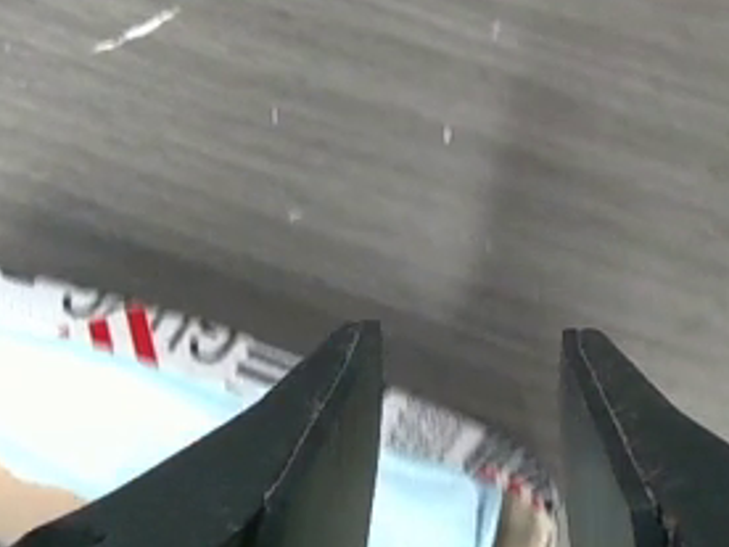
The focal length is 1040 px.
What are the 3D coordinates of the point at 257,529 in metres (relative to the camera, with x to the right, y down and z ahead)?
(-0.008, 0.019, 0.080)

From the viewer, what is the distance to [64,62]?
26.9 cm

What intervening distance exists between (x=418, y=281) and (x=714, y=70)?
8.5 centimetres

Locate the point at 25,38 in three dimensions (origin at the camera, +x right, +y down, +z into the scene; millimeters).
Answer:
(-86, -60, 272)

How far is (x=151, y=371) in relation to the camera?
217mm

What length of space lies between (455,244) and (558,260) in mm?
25

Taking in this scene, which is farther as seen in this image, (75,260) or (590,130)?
(75,260)

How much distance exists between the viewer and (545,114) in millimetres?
237

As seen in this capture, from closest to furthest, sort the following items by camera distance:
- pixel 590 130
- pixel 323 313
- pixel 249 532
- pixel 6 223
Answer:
pixel 249 532 → pixel 590 130 → pixel 323 313 → pixel 6 223

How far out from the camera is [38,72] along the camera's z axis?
27.2 centimetres

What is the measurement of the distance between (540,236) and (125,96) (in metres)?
0.11

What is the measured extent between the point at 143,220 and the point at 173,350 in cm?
6.2

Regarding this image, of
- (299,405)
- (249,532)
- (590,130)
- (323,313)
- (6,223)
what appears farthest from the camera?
(6,223)

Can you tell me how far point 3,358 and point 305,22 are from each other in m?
0.11

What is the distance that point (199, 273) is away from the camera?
0.27 metres

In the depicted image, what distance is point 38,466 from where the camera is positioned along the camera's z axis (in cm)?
27.4

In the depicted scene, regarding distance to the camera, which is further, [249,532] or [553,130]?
[553,130]

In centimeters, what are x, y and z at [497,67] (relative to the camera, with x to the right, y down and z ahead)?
(3.1, -4.8, 23.9)

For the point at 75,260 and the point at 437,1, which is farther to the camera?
the point at 75,260

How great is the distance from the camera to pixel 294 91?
25.3cm

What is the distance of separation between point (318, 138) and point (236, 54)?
29 millimetres

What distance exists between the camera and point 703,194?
0.23 m

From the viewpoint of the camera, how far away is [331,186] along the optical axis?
254mm
